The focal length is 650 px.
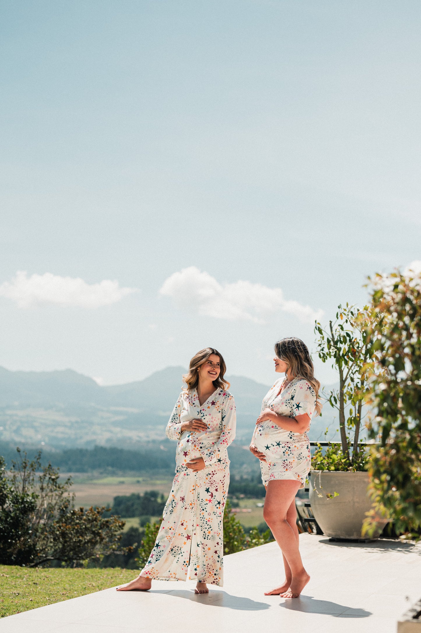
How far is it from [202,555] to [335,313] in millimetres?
3188

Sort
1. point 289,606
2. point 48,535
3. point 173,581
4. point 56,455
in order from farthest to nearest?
point 56,455
point 48,535
point 173,581
point 289,606

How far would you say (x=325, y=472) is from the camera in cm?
652

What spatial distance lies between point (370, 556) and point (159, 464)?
2767 inches

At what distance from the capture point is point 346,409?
6809 millimetres

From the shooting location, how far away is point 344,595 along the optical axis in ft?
14.2

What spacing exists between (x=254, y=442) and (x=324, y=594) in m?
1.10

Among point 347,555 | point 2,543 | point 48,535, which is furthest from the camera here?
point 48,535

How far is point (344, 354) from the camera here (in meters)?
6.68

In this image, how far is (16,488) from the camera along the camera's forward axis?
407 inches

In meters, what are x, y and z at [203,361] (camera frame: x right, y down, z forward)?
(-0.05, 0.31, 4.47)

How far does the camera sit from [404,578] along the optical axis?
4840mm

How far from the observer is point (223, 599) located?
4.21 metres

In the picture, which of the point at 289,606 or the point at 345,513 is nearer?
the point at 289,606

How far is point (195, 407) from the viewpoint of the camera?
4.49 m

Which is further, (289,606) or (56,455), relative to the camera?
(56,455)

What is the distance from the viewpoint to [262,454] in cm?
433

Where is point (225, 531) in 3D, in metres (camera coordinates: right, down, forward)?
(0.20, 2.79, 8.45)

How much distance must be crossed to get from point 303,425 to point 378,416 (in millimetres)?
1725

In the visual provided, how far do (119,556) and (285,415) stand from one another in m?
15.3

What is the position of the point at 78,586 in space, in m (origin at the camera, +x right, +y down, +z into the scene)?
(-1.12, 2.28, 5.50)

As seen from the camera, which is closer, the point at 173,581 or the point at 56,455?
the point at 173,581

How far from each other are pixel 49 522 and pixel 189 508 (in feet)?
25.0
